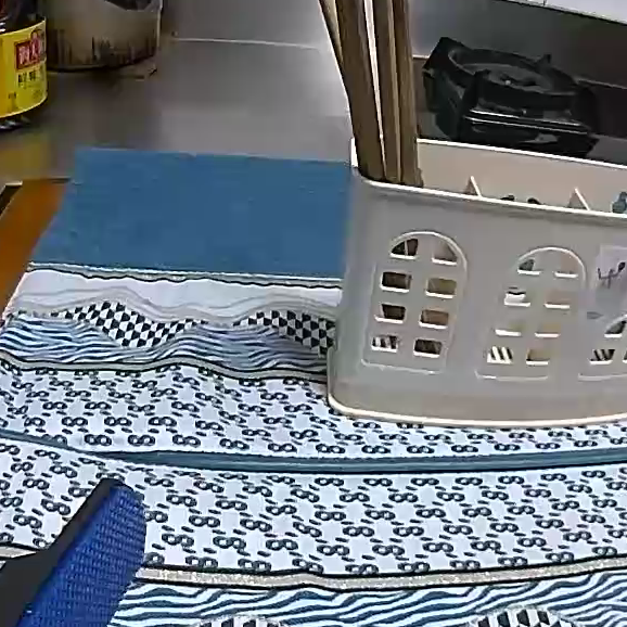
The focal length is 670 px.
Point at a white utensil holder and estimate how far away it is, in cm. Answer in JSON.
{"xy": [498, 297], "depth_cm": 33.0}
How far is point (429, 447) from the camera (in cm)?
35.9
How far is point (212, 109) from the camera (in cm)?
75.1
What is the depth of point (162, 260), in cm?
46.1
